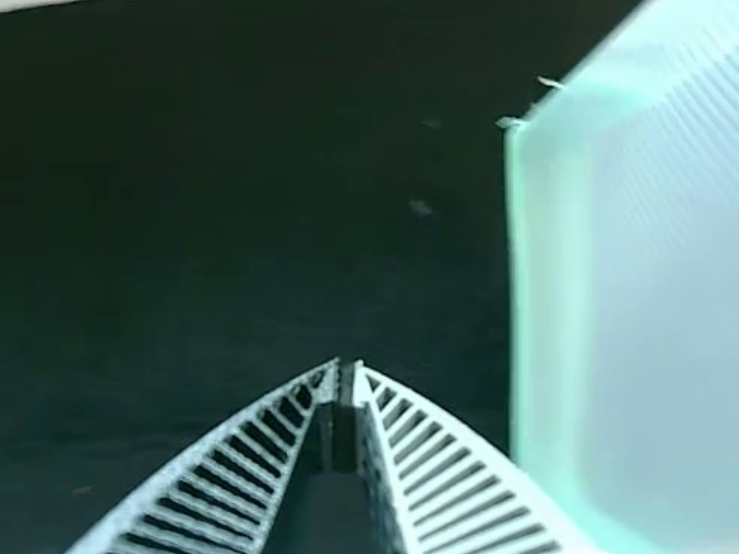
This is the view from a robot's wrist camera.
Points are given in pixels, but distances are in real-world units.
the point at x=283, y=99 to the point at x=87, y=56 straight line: 10 centimeters.
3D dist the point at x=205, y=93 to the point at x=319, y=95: 5 centimeters.
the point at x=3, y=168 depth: 29 centimeters.
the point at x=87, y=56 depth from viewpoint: 31 centimeters.
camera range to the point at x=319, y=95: 29 centimeters.
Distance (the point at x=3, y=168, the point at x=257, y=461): 23 centimeters.
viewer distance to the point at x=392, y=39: 31 centimeters.
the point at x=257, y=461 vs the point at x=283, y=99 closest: The point at x=257, y=461.
